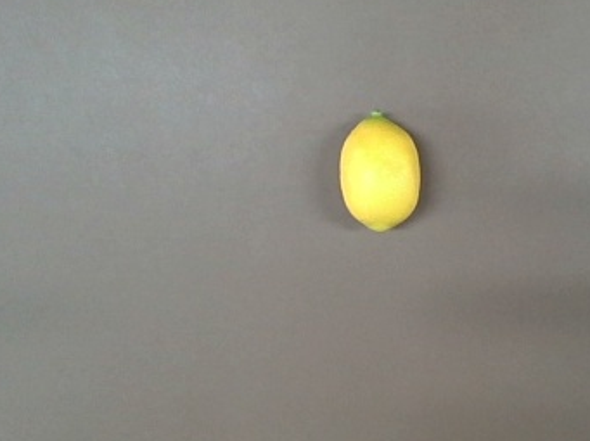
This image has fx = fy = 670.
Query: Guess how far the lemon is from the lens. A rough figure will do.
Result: approx. 0.50 m
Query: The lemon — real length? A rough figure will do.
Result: approx. 0.09 m
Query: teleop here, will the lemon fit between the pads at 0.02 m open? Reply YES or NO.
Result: NO
